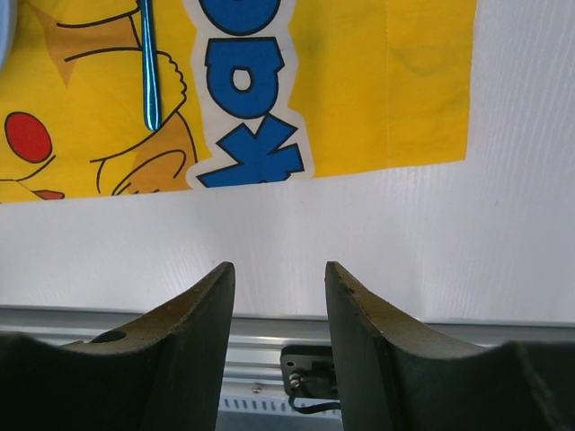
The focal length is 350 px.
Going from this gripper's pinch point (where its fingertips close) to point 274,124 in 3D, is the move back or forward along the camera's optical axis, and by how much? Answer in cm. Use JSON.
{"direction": "forward", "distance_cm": 6.7}

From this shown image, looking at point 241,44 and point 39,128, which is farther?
point 39,128

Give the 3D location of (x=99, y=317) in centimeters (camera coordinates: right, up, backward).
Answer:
(-18.6, -9.8, -34.4)

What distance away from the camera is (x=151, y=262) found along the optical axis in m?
0.29

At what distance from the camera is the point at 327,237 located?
0.26 m

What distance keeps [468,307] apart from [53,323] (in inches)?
15.52

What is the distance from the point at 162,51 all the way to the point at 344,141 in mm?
118

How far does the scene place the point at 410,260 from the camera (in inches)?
10.37

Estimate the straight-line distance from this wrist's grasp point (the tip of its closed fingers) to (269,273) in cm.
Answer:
14.0

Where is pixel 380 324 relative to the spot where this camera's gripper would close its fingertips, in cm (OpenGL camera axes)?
(2.6, -0.5, 6.6)

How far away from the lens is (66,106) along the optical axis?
0.735 ft

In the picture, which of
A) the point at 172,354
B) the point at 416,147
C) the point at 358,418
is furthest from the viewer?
the point at 416,147

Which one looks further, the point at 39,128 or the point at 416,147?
the point at 39,128

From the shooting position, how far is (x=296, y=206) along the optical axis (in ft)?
0.81

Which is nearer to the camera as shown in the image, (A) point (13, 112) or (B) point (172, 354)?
(B) point (172, 354)

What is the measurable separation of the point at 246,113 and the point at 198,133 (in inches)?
1.40

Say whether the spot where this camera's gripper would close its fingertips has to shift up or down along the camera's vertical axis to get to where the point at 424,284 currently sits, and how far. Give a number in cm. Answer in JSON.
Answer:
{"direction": "down", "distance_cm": 3.1}

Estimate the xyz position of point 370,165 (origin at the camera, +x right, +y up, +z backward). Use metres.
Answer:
(0.053, 0.034, -0.224)

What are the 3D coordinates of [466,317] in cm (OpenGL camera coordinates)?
(14.9, -8.2, -28.9)

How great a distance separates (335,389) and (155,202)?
9.61 inches

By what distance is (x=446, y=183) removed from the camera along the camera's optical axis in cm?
22.6

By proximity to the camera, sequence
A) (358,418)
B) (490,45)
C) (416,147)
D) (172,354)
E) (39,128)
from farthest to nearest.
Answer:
1. (39,128)
2. (416,147)
3. (490,45)
4. (358,418)
5. (172,354)

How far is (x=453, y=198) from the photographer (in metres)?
0.23

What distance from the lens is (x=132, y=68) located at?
0.678 feet

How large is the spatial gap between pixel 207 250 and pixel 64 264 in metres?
0.14

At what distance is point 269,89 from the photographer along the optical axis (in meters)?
0.20

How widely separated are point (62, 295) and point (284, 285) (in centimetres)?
21.6
